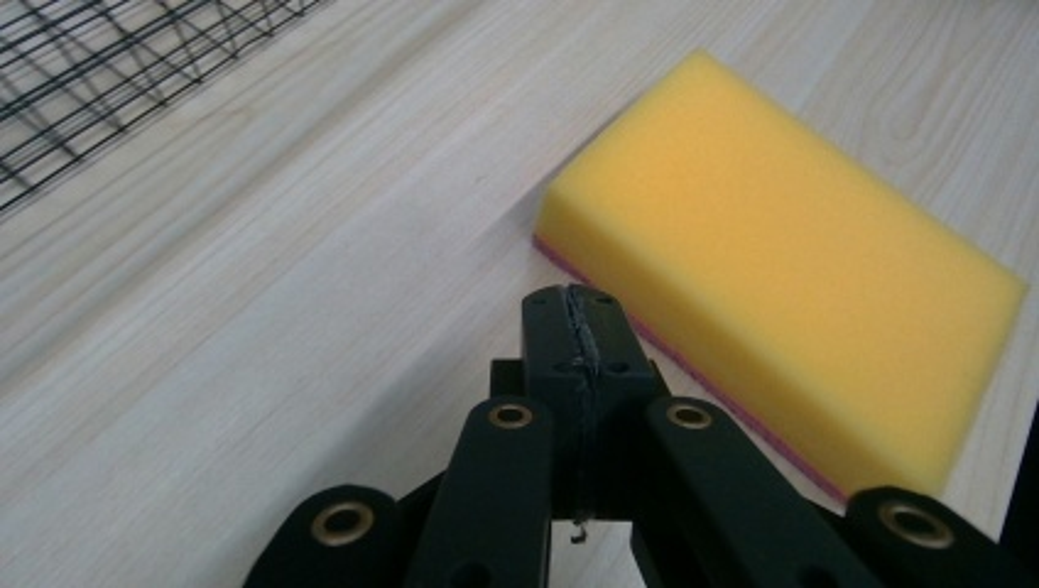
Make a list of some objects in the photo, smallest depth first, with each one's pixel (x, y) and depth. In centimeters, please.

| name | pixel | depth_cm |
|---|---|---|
| yellow sponge | [844, 322] | 12.4 |
| black wire basket | [77, 77] | 15.5 |

